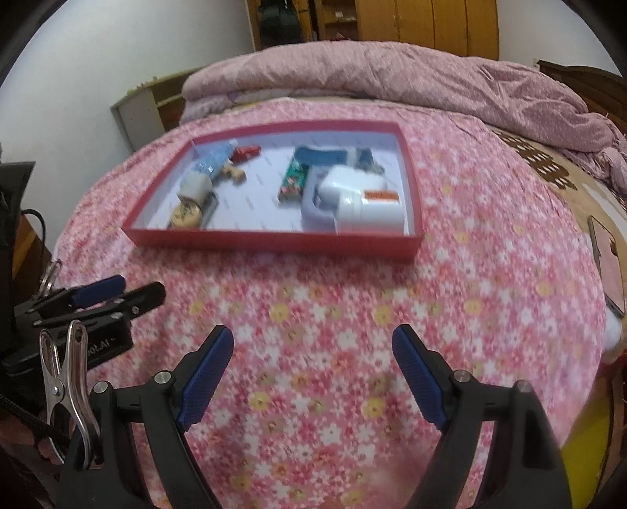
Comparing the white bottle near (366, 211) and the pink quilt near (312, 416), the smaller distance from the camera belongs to the pink quilt.
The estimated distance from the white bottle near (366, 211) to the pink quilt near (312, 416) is 5.2 inches.
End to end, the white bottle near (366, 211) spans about 1.8 inches.
